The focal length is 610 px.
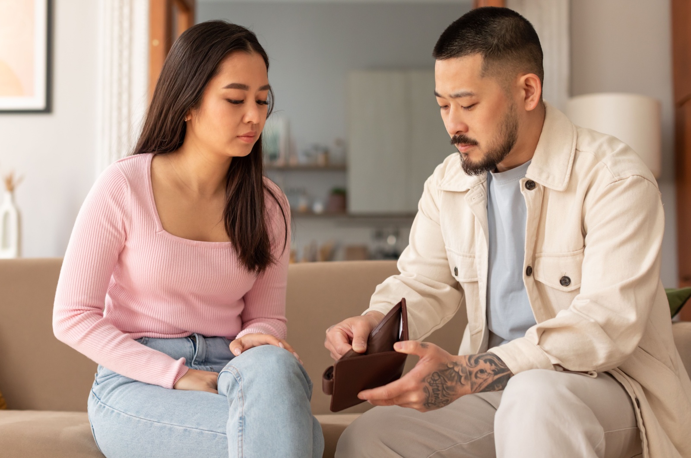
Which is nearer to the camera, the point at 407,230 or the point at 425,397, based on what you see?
the point at 425,397

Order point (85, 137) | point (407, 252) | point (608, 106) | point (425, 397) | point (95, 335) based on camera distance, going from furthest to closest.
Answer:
point (85, 137)
point (608, 106)
point (407, 252)
point (95, 335)
point (425, 397)

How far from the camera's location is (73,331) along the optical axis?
1.25m

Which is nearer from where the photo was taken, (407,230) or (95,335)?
(95,335)

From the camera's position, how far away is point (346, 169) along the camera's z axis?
244 inches

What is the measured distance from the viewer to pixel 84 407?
181cm

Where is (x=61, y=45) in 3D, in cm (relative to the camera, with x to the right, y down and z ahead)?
(-169, -109, 364)

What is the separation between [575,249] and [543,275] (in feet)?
0.29

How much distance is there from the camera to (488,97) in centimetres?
134

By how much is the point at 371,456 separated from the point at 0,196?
331 cm

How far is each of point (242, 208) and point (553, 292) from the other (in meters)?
0.75

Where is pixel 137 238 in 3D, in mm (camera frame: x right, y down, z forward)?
(-453, 20, 1332)

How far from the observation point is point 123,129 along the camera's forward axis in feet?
11.4

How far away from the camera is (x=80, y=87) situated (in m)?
3.63

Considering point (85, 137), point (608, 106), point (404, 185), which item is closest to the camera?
point (608, 106)

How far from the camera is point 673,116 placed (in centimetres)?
337

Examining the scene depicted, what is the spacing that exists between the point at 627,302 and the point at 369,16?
564 cm

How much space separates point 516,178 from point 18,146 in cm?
326

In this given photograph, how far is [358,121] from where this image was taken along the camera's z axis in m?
5.93

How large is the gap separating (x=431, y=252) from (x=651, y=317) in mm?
520

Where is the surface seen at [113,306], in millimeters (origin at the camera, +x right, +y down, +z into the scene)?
(-525, 176, 1382)

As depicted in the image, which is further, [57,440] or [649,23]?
[649,23]

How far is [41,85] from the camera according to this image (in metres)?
3.63
